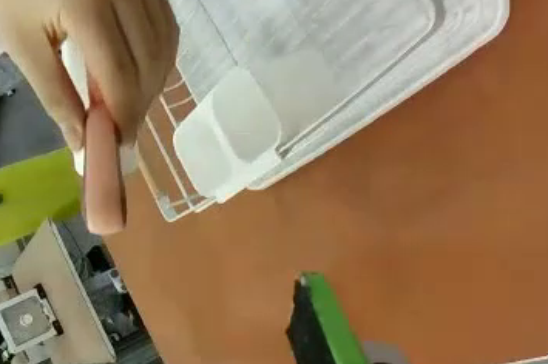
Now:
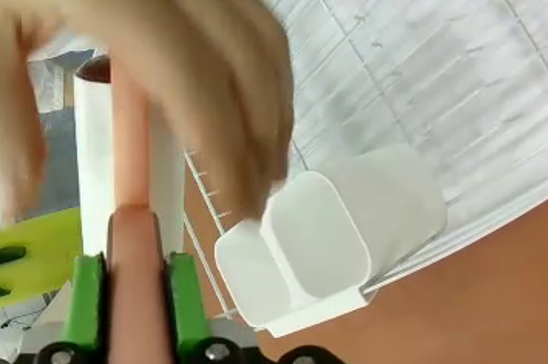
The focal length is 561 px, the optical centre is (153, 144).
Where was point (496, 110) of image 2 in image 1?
[381, 25]
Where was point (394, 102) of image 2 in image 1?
[308, 24]
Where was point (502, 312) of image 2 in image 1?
[400, 182]
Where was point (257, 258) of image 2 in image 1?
[204, 139]
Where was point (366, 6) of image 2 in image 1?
out of view
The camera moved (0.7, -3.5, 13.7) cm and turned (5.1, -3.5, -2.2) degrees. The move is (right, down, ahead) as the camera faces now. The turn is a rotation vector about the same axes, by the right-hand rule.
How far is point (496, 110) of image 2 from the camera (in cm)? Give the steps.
In image 1: (381, 25)
Lens distortion: too large to triangulate
Estimated depth ≈ 33.3 cm
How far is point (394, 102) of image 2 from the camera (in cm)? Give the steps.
In image 1: (308, 24)
Lens distortion: too large to triangulate
Estimated depth ≈ 41.8 cm
